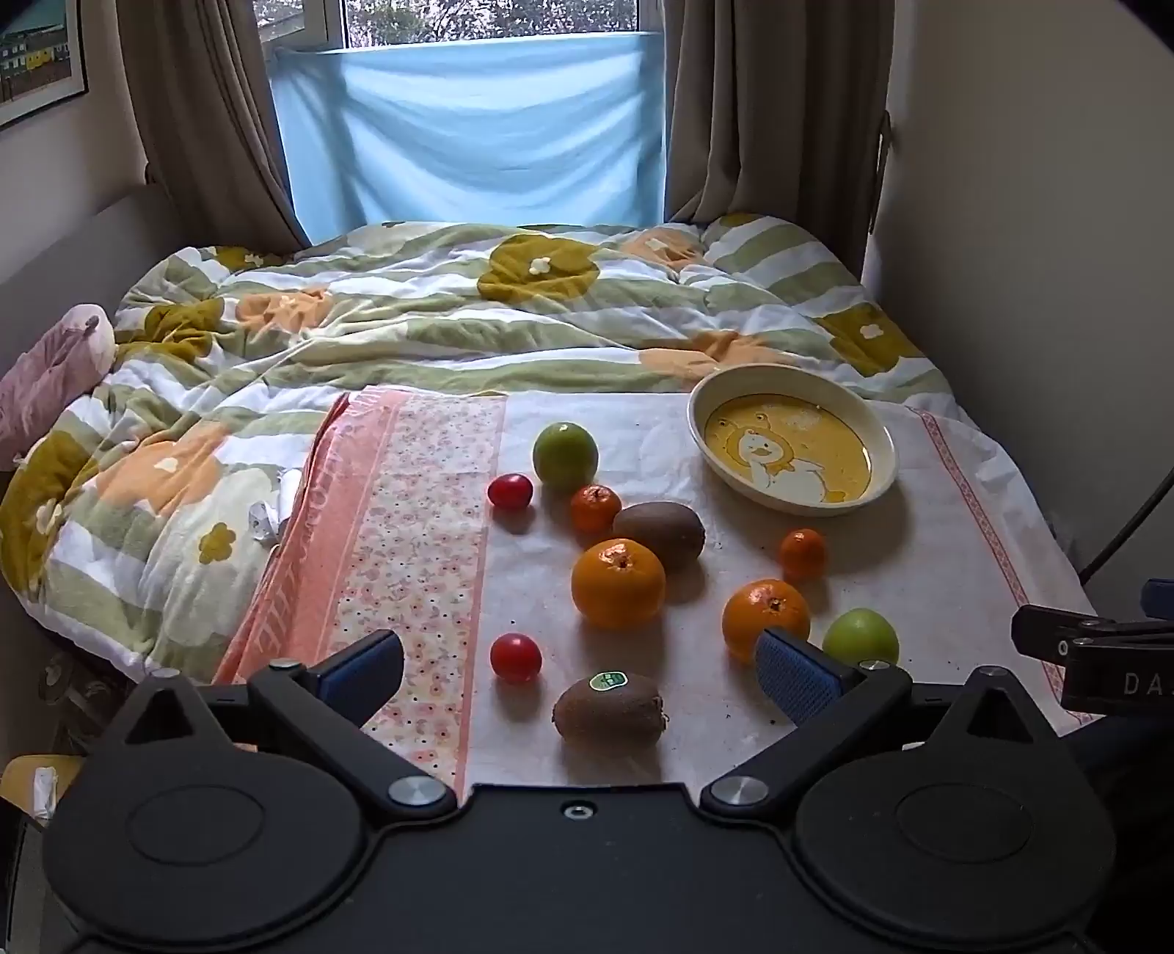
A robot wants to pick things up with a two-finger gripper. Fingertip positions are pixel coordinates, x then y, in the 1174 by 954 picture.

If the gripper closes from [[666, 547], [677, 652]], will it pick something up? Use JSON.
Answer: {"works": false, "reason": "slips"}

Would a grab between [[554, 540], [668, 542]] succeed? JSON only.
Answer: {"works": false, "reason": "misses"}

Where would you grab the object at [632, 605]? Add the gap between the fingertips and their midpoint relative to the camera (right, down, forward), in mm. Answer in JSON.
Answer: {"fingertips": [[558, 588], [679, 598]], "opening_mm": 81, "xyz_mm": [26, 55, 359]}

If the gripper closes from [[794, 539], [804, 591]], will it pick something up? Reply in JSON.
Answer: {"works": true}

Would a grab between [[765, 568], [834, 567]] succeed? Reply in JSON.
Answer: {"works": true}

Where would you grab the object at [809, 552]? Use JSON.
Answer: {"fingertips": [[768, 557], [829, 567]]}

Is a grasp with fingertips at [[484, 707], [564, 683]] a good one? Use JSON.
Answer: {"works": false, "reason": "slips"}

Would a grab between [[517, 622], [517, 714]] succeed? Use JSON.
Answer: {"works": true}

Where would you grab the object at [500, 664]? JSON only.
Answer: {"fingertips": [[478, 674], [556, 657]]}

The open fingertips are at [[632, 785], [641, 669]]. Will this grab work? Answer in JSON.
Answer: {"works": true}

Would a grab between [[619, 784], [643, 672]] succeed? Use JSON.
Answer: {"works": true}

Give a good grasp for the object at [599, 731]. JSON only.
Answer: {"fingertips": [[543, 719], [671, 730]]}

